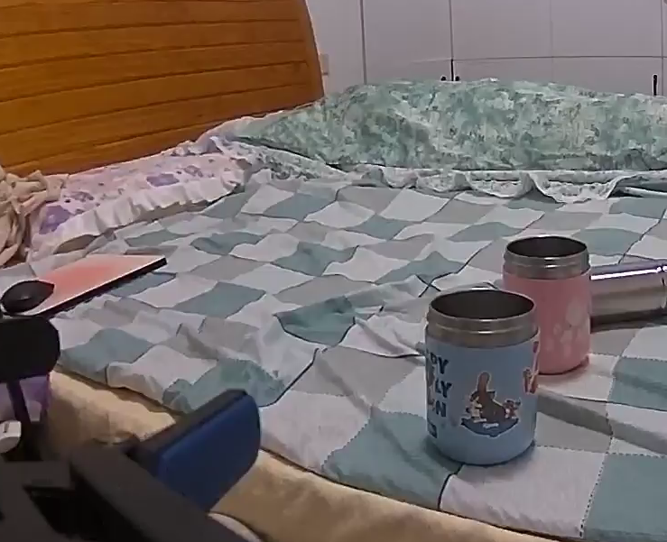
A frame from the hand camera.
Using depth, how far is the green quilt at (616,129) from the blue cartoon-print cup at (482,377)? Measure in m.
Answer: 1.00
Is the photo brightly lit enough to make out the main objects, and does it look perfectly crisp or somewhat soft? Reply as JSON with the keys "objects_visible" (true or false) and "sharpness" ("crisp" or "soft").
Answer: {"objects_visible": true, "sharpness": "soft"}
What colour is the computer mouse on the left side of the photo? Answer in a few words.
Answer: Black
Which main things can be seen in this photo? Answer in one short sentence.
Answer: A bed with checked bedding and a wooden headboard holds a blue cup, a pink cup, a metallic cylinder, and a mouse on a pinkish pad, with dark gripper parts in the foreground.
